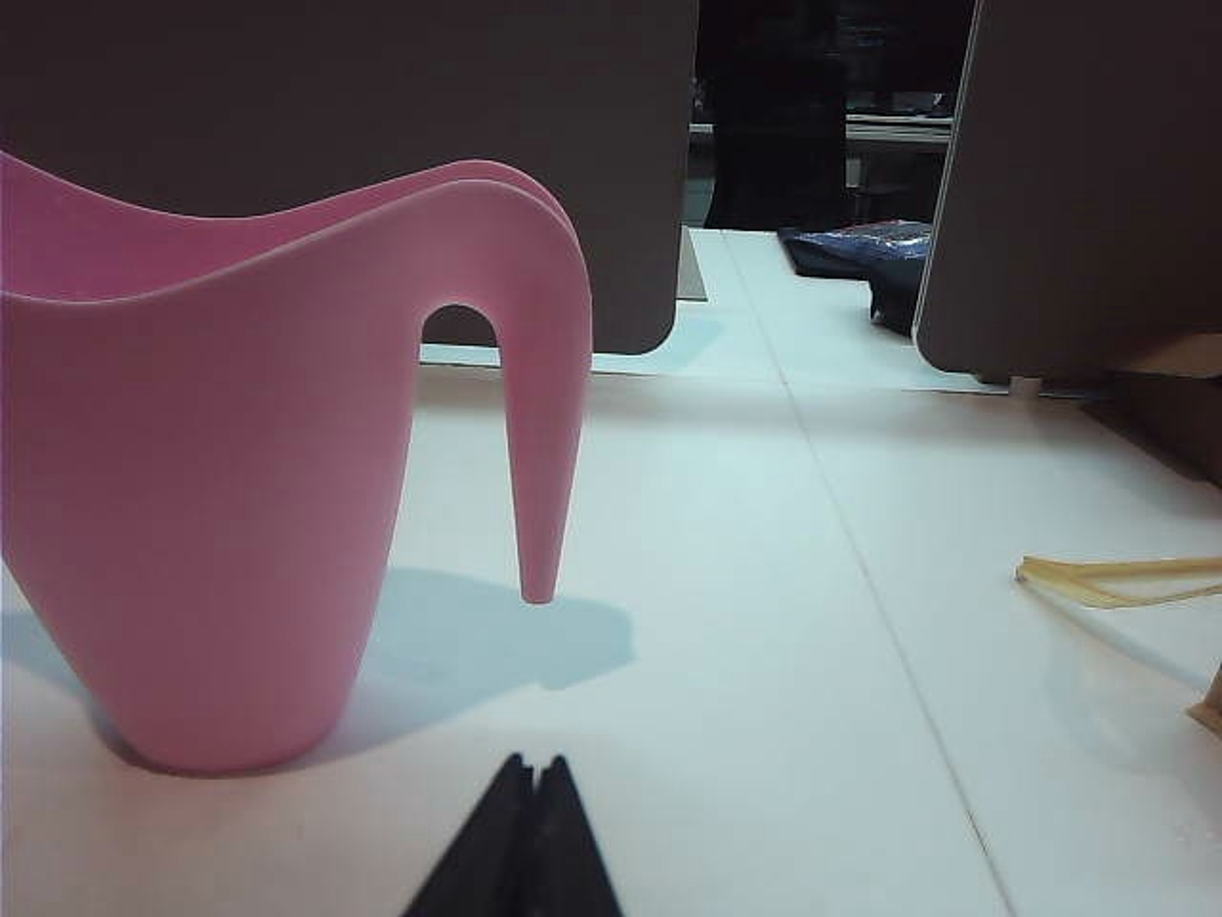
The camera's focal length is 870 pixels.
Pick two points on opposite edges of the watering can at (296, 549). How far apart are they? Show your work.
Real size ≈ 20.5 cm
Edges: (296, 209), (296, 755)
Size in pixels = 755 - 209 = 546 px
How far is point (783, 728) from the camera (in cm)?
36.0
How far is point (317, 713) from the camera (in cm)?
32.6
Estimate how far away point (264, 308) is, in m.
0.22
